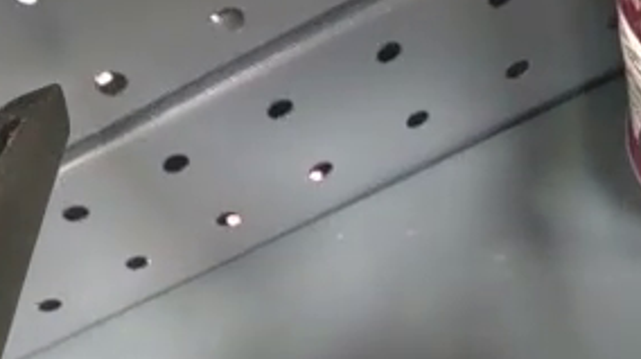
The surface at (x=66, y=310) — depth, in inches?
~7.4 inches
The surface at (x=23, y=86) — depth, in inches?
~5.3 inches
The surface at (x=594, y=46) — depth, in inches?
~6.8 inches
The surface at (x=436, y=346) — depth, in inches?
~6.8 inches
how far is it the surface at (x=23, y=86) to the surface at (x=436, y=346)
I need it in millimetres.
~107 millimetres
